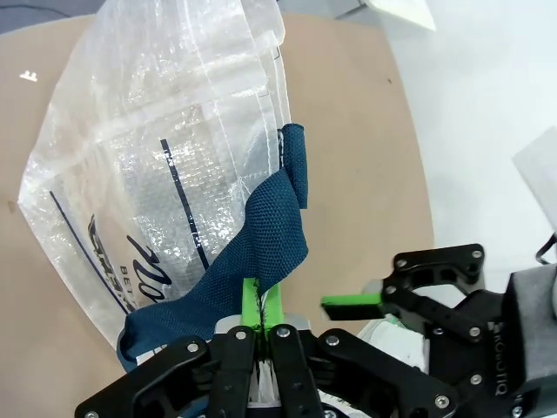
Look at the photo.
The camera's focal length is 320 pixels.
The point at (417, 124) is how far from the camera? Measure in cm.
130.0 cm
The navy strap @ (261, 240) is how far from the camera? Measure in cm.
12.7 cm
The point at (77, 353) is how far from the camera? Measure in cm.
26.5 cm
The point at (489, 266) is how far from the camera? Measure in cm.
118.8 cm
